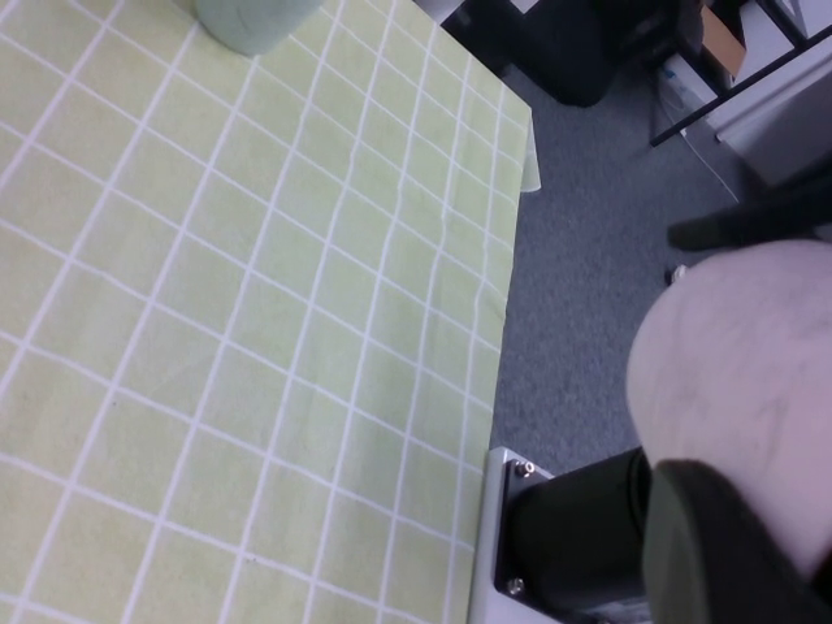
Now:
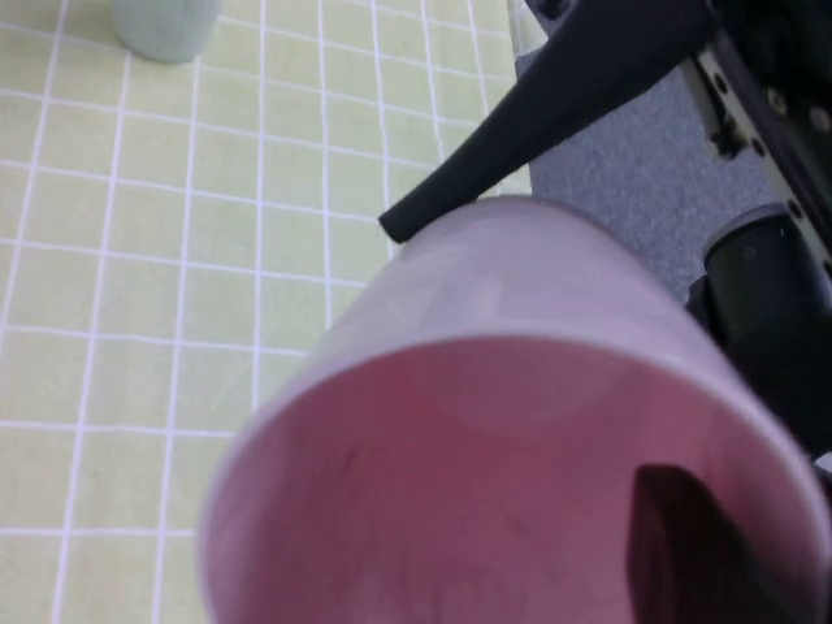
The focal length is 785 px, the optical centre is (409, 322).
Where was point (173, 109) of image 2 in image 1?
[220, 90]
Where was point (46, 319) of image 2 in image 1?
[29, 223]
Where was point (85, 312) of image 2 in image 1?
[71, 233]
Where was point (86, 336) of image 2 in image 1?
[63, 257]
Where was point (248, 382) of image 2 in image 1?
[207, 369]
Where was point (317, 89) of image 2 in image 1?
[352, 134]
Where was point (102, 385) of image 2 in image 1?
[62, 311]
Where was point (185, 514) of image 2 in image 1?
[101, 475]
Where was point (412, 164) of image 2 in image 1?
[414, 236]
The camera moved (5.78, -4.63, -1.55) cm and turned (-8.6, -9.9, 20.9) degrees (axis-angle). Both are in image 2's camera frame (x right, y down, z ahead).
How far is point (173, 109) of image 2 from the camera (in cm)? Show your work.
In image 1: (220, 90)
Lens distortion: small
Without the rotation = (220, 90) rotated by (8.6, 9.9, -20.9) degrees = (259, 30)
Parallax in x = 259 - 173 = 86 px
Pixels from centre = 259 - 409 = -150 px
Depth = (focal length · move right - pixels from centre · move ahead) / parallax = (785 · 5.78 - (-150) · (-1.55)) / 86 = (4537.3 - 232.5) / 86 = 4304.8 / 86 = 50.1 cm
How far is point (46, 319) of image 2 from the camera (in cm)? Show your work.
In image 1: (29, 223)
Lens distortion: small
Without the rotation = (29, 223) rotated by (8.6, 9.9, -20.9) degrees = (148, 227)
Parallax in x = 148 - 46 = 102 px
Pixels from centre = 148 - 409 = -261 px
Depth = (focal length · move right - pixels from centre · move ahead) / parallax = (785 · 5.78 - (-261) · (-1.55)) / 102 = (4537.3 - 404.55) / 102 = 4132.75 / 102 = 40.5 cm
